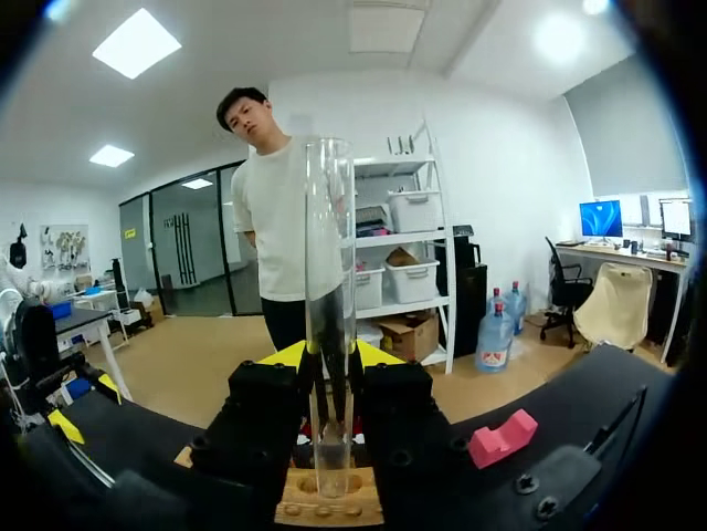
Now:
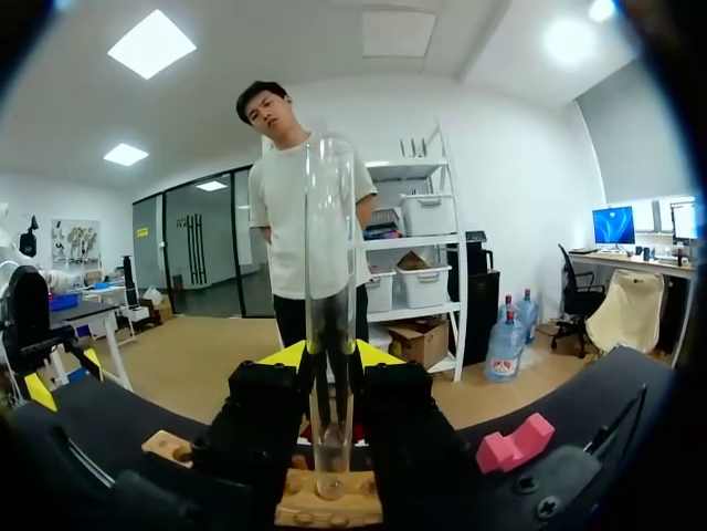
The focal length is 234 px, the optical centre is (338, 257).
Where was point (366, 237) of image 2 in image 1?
[356, 234]
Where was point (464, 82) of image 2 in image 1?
[451, 78]
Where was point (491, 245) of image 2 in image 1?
[477, 238]
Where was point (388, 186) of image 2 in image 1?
[375, 182]
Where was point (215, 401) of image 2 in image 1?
[214, 401]
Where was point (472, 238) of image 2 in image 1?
[459, 232]
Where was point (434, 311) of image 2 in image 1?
[424, 305]
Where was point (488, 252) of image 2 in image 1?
[476, 246]
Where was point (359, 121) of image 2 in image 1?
[346, 117]
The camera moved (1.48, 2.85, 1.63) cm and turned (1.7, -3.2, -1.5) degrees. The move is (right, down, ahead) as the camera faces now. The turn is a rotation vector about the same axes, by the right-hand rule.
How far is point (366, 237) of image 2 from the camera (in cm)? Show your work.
Match in image 1: (356, 234)
Lens distortion: small
With the camera's turn undone = (356, 234) rotated by (-1.7, 3.2, 1.5) degrees = (370, 242)
Disparity in y = 242 − 237 = 5 px, too small to triangulate
Depth by eye ≈ 142.4 cm
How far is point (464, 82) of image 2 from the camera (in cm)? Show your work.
Match in image 1: (451, 78)
Lens distortion: too large to triangulate
Depth by eye ≈ 154.2 cm
